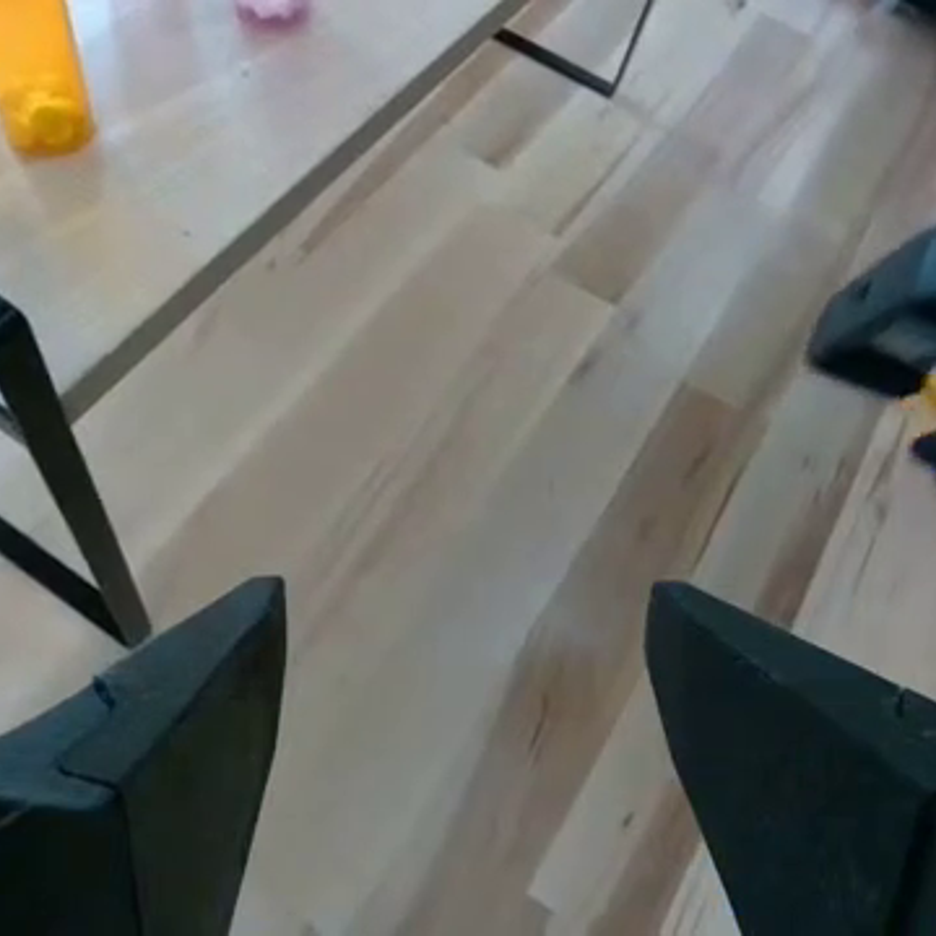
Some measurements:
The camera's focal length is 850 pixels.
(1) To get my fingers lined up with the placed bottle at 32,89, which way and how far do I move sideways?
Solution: 10.0 centimeters left, more or less.
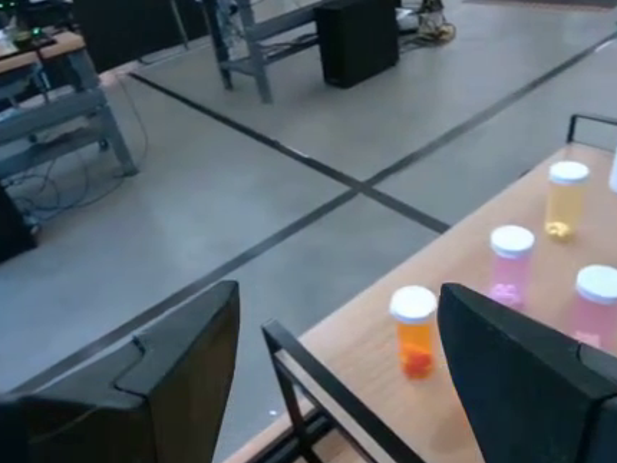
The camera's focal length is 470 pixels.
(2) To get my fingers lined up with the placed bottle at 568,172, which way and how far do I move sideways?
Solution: 19.3 centimeters right, more or less.
